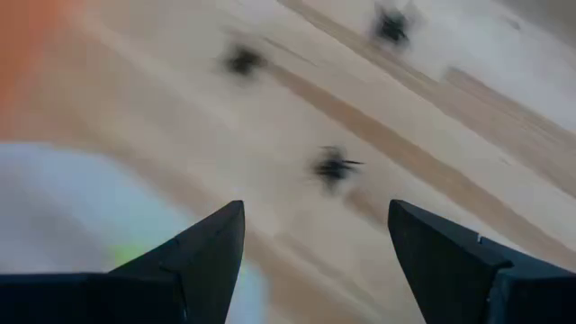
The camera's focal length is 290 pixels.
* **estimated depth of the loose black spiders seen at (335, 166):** 20.3 centimetres
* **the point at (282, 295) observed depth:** 21.5 centimetres
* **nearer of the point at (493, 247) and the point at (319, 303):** the point at (493, 247)
